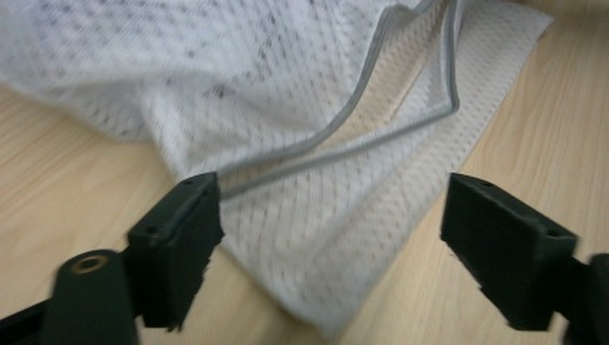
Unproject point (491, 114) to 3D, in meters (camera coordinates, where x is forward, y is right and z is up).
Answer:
(0.197, 0.119, 0.037)

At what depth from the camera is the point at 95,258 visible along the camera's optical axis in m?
0.06

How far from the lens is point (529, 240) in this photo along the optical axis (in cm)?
6.6

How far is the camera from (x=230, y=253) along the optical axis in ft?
0.46

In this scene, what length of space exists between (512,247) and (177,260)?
0.247 ft

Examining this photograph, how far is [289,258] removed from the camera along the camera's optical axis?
0.470ft

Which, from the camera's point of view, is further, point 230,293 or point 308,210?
point 308,210

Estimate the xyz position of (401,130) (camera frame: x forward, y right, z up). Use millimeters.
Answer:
(184, 57, 25)

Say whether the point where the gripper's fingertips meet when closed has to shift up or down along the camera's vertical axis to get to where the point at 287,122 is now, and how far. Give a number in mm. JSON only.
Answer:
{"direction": "up", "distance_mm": 34}

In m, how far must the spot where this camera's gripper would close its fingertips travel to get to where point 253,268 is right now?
0.05

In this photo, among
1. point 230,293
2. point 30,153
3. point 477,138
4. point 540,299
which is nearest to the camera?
point 540,299

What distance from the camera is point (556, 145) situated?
7.48 inches

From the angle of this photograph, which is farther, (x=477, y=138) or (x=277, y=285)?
(x=477, y=138)

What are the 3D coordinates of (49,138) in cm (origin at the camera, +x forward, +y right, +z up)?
(15.8, -13.1, 1.7)

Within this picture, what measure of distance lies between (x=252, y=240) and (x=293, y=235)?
0.02 meters

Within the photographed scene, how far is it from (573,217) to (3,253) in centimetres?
27.6

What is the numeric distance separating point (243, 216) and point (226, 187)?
0.055 ft

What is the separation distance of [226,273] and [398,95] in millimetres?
144

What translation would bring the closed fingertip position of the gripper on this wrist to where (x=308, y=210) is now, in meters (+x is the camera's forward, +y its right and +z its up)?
(0.041, -0.008, -0.011)

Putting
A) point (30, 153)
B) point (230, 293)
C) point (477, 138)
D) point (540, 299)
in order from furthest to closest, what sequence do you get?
point (477, 138)
point (30, 153)
point (230, 293)
point (540, 299)

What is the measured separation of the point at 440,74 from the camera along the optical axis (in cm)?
20.8

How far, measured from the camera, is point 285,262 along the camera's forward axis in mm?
142

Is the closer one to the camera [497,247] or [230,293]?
[497,247]

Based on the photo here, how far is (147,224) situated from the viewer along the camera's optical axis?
0.07 m

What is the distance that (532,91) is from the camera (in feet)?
0.69

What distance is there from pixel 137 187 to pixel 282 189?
0.07m

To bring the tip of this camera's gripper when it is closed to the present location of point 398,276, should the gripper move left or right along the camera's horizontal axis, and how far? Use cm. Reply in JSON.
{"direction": "right", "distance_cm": 3.4}
